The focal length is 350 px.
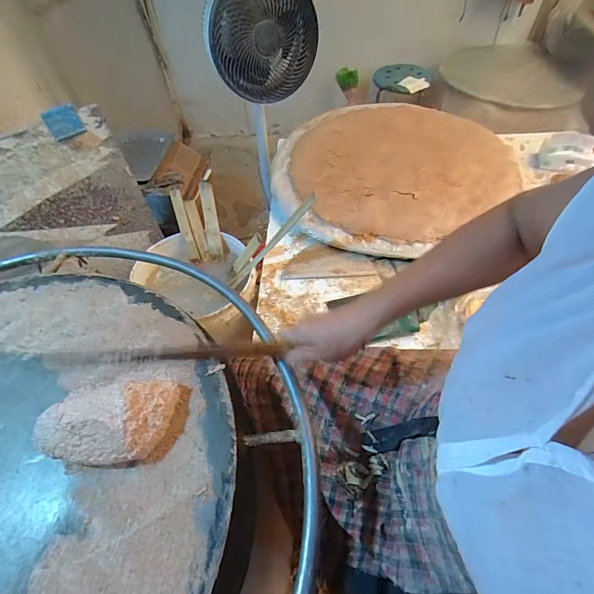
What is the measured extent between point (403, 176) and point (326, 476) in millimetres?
776

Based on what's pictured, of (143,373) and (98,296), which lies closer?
(143,373)

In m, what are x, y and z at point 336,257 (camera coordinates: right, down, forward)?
(0.094, -0.093, 0.836)

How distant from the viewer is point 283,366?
49.5 centimetres

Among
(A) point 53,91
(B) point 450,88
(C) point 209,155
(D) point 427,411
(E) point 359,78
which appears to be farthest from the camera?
(C) point 209,155

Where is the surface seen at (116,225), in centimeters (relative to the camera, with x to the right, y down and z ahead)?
(-47.4, -18.8, 92.9)

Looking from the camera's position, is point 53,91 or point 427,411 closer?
point 427,411

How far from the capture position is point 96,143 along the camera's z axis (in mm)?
814

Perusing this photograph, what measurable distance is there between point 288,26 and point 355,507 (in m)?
1.06

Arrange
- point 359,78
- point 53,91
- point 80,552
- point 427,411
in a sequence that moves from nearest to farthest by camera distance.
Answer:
point 80,552 < point 427,411 < point 53,91 < point 359,78

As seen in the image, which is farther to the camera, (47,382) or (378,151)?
(378,151)

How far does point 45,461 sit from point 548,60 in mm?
2215

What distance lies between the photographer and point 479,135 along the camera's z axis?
100.9cm

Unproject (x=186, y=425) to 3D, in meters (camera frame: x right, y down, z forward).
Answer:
(-0.137, 0.159, 0.434)

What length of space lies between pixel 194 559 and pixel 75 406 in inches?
8.19

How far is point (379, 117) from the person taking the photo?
108.3 centimetres

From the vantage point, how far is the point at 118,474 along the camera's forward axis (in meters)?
0.40

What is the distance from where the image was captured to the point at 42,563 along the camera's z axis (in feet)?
1.16

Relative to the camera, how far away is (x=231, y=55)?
0.89 meters

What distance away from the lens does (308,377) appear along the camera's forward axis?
1.889 ft

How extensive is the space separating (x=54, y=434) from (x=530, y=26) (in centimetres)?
247.2

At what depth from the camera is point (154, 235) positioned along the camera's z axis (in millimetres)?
1006

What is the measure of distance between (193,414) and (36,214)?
675mm
